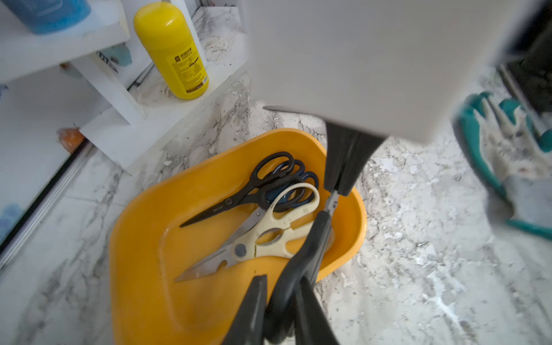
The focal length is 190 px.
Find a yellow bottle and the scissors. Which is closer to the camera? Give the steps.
Yellow bottle: pixel (162, 28), depth: about 26.4 cm
Scissors: pixel (240, 250), depth: about 23.0 cm
Compare the depths: 23.0 < 26.4
Closer: scissors
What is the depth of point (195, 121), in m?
0.35
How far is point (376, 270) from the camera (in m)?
0.22
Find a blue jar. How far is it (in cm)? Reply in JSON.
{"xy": [64, 12], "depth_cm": 19.9}
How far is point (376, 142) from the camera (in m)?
0.08
